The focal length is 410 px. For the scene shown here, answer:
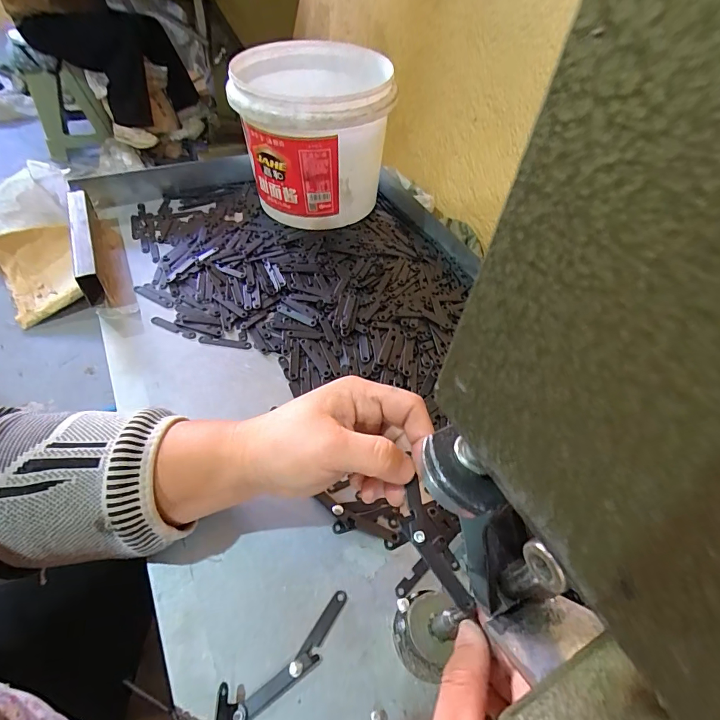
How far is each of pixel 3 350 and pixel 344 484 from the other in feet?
5.178

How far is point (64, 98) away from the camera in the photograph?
2117mm

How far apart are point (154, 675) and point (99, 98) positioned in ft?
8.376

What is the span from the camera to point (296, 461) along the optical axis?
0.729ft

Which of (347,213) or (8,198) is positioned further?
(8,198)

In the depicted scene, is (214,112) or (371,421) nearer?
(371,421)

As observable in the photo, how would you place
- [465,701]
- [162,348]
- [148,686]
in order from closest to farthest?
[465,701], [162,348], [148,686]

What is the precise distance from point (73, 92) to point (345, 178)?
241.2 centimetres

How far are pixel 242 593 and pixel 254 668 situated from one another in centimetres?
4.2

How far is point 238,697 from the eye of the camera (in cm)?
23.7

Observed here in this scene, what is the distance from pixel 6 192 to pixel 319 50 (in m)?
1.731

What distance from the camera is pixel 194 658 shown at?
0.248 m

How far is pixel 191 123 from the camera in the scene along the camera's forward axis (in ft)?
7.304

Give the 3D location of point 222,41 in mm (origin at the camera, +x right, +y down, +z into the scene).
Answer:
(-662, -1529, 1978)

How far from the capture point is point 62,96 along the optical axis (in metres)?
2.099

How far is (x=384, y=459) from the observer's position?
0.220 m

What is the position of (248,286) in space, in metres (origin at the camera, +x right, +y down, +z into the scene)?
(-0.123, -0.081, 0.457)

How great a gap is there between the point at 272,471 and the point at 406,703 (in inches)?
6.27

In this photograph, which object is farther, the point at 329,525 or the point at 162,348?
the point at 162,348

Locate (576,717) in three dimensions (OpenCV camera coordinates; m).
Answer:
(0.056, 0.093, 0.107)

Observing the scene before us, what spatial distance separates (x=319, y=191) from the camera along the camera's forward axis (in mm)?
492

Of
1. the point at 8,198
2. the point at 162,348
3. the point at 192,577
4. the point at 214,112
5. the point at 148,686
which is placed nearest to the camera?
the point at 192,577

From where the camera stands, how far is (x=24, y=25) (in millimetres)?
1793
